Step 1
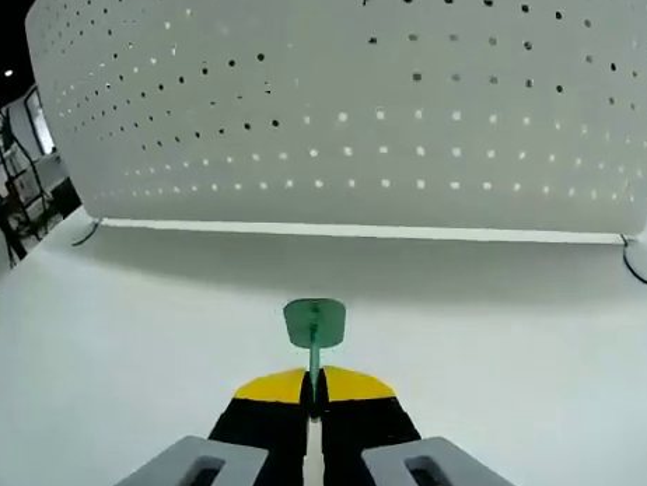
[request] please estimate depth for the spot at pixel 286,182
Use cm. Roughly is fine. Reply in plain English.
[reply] In this image, the depth of the spot at pixel 286,182 is roughly 24 centimeters.
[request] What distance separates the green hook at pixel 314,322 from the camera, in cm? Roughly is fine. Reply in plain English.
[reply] The depth of the green hook at pixel 314,322 is 13 centimeters.
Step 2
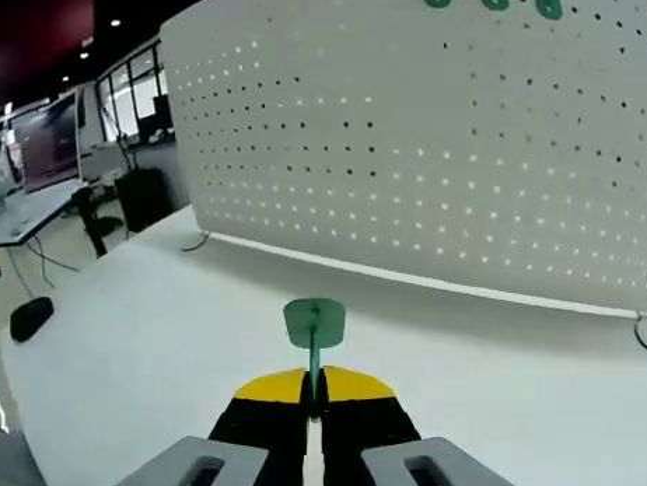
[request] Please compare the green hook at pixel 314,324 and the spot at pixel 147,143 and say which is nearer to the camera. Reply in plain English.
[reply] From the camera's viewpoint, the closer of the green hook at pixel 314,324 and the spot at pixel 147,143 is the green hook at pixel 314,324.
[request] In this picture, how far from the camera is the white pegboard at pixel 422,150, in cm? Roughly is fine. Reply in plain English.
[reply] Relative to the camera, the white pegboard at pixel 422,150 sits at a depth of 26 centimeters.
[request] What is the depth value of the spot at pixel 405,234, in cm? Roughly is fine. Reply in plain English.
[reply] The distance from the camera to the spot at pixel 405,234 is 31 centimeters.
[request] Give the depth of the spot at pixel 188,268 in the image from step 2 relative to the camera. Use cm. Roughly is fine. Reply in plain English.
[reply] The spot at pixel 188,268 in the image from step 2 sits 41 centimeters from the camera.
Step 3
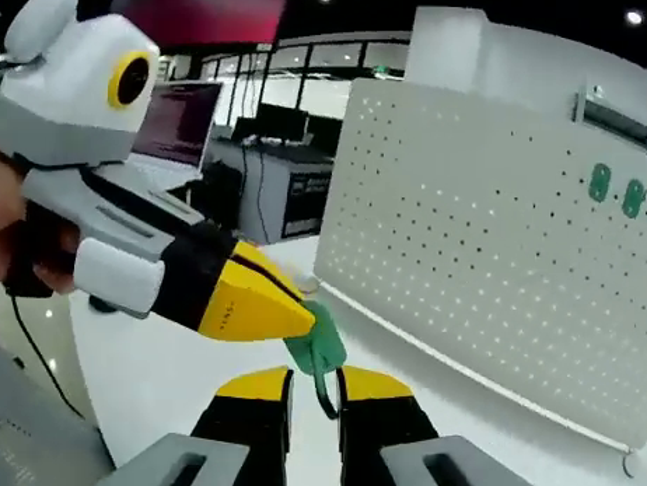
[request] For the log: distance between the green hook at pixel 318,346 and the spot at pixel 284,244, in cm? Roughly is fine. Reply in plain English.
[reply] The distance of the green hook at pixel 318,346 from the spot at pixel 284,244 is about 57 centimeters.
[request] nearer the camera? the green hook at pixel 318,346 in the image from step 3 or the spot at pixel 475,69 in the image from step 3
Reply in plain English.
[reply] Of the green hook at pixel 318,346 in the image from step 3 and the spot at pixel 475,69 in the image from step 3, the shallower in depth is the green hook at pixel 318,346 in the image from step 3.
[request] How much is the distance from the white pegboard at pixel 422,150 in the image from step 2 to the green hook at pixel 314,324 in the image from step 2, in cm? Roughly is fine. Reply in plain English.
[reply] From the white pegboard at pixel 422,150 in the image from step 2 to the green hook at pixel 314,324 in the image from step 2 it is 21 centimeters.
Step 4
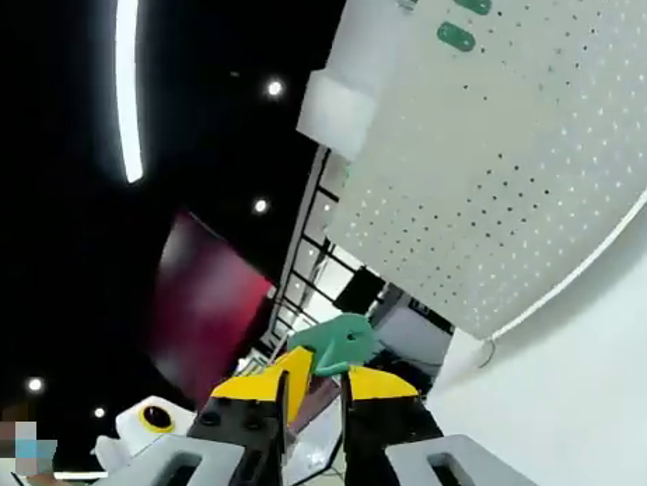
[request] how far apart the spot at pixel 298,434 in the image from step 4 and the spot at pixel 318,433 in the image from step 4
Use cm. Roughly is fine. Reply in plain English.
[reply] The distance from the spot at pixel 298,434 in the image from step 4 to the spot at pixel 318,433 in the image from step 4 is 19 centimeters.
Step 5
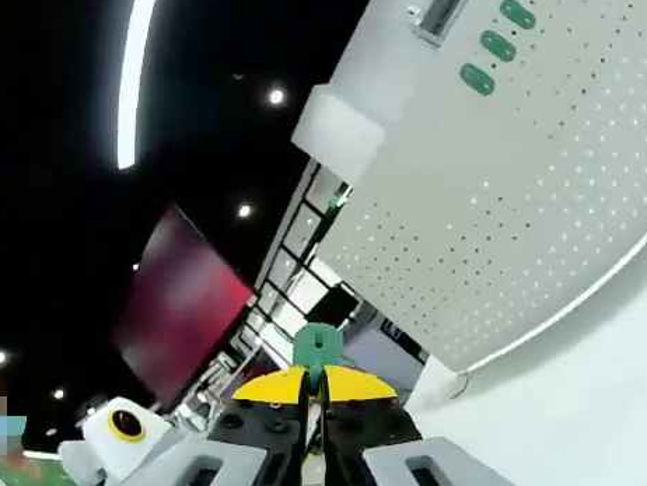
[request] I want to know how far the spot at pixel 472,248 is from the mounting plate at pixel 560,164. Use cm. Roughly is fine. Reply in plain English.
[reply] The straight-line distance between the spot at pixel 472,248 and the mounting plate at pixel 560,164 is 17 centimeters.
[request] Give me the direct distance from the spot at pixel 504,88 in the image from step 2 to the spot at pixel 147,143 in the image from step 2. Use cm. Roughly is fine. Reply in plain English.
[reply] The segment joining the spot at pixel 504,88 in the image from step 2 and the spot at pixel 147,143 in the image from step 2 has a length of 282 centimeters.
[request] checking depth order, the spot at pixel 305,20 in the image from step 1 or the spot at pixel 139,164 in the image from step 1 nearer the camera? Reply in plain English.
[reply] For the spot at pixel 305,20 in the image from step 1 versus the spot at pixel 139,164 in the image from step 1, closer to the camera is the spot at pixel 305,20 in the image from step 1.
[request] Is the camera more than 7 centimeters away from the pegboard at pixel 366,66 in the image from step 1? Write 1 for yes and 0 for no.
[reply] 1
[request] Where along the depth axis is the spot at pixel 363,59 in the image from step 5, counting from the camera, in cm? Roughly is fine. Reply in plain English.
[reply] Measured from the camera, the spot at pixel 363,59 in the image from step 5 is 254 centimeters away.
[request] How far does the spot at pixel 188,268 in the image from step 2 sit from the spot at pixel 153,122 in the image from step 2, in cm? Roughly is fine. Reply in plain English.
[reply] The spot at pixel 153,122 in the image from step 2 and the spot at pixel 188,268 in the image from step 2 are 266 centimeters apart.
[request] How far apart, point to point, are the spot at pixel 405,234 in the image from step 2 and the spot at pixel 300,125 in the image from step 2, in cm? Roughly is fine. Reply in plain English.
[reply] The estimated distance from the spot at pixel 300,125 in the image from step 2 to the spot at pixel 405,234 in the image from step 2 is 17 centimeters.
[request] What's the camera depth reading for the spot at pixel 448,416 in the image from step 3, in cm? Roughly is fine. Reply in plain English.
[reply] The spot at pixel 448,416 in the image from step 3 is at a depth of 30 centimeters.
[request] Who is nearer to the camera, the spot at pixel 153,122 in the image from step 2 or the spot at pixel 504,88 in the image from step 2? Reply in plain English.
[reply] Comparing the spot at pixel 153,122 in the image from step 2 and the spot at pixel 504,88 in the image from step 2, the smaller distance from the camera belongs to the spot at pixel 504,88 in the image from step 2.
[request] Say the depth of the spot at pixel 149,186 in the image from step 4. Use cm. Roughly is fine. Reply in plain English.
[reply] The picture puts the spot at pixel 149,186 in the image from step 4 at a depth of 250 centimeters.
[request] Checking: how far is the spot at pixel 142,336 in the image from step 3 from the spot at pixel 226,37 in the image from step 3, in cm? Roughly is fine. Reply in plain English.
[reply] Going straight from the spot at pixel 142,336 in the image from step 3 to the spot at pixel 226,37 in the image from step 3 covers 58 centimeters.
